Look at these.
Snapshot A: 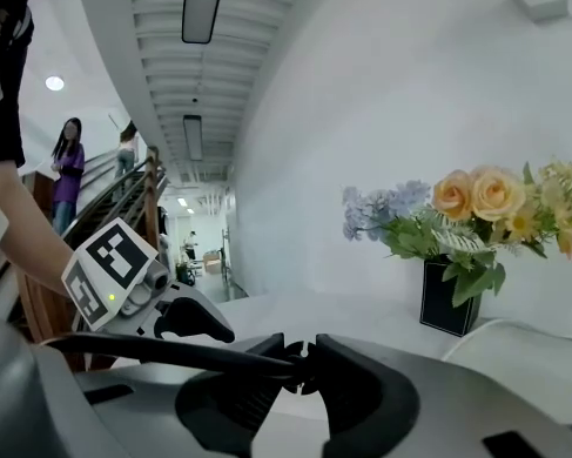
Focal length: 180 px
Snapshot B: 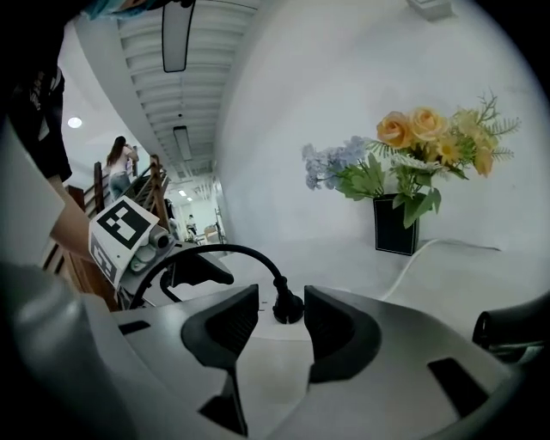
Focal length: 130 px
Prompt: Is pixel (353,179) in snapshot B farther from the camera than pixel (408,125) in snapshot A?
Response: no

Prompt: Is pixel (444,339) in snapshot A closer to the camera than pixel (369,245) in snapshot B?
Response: yes

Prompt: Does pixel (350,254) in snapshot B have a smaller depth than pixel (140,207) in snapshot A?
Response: yes

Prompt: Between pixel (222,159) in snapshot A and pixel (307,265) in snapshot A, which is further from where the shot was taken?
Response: pixel (222,159) in snapshot A

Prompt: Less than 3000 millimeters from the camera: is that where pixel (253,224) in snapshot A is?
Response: yes

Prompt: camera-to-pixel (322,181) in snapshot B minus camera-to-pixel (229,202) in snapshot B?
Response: roughly -2077 millimeters

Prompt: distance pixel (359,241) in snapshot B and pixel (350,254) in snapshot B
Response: roughly 85 millimeters

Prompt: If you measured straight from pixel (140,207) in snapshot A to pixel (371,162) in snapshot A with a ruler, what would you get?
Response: roughly 2885 millimeters

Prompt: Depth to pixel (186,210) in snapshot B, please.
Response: roughly 3441 millimeters

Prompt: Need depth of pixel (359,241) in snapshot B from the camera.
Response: roughly 337 millimeters

